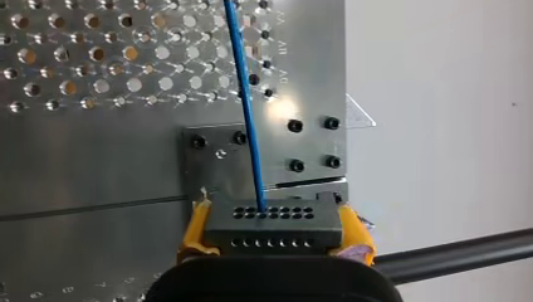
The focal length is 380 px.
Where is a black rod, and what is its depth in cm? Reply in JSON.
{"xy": [415, 266], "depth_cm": 37.1}
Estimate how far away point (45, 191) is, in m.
0.246
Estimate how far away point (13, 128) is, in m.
0.235
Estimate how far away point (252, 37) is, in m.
0.263
